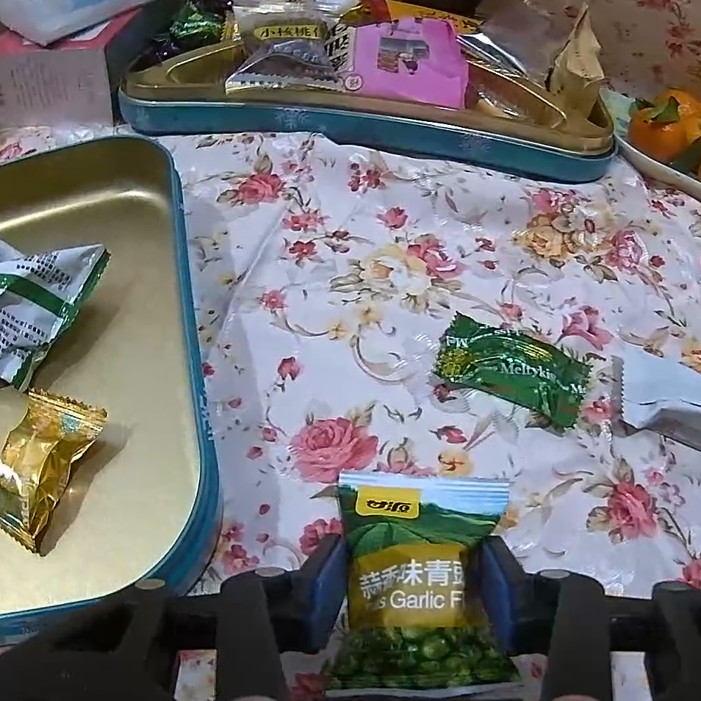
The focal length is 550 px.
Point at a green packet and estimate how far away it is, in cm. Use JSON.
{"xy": [499, 361], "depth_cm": 19.4}
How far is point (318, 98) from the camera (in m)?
0.245
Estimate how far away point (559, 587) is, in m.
0.094
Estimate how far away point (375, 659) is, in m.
0.129
